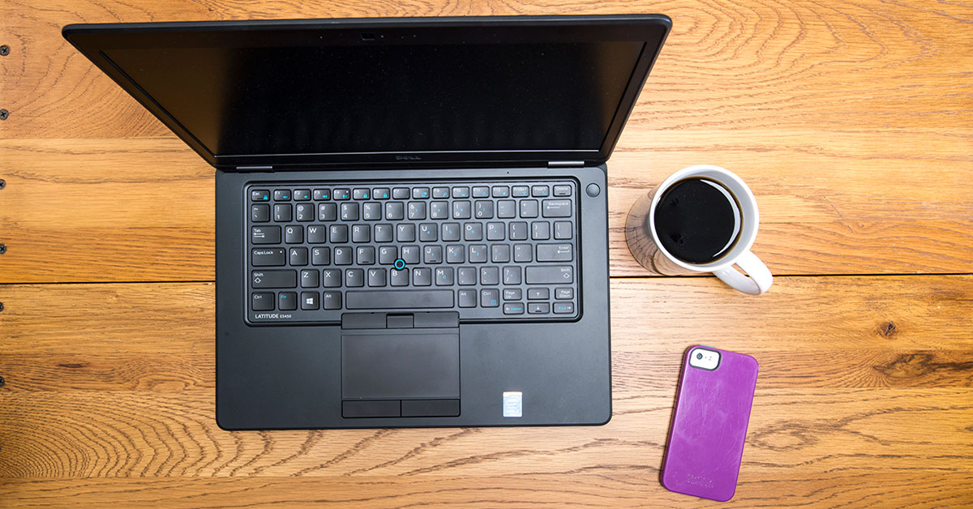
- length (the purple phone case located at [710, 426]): 12.0 cm
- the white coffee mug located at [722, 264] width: 8.2 cm
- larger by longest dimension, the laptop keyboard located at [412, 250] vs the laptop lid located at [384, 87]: the laptop lid
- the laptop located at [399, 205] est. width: 35.3 cm
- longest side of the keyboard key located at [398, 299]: 8.2 cm
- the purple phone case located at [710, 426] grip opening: 6.1 cm
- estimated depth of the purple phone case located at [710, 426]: 55.3 cm
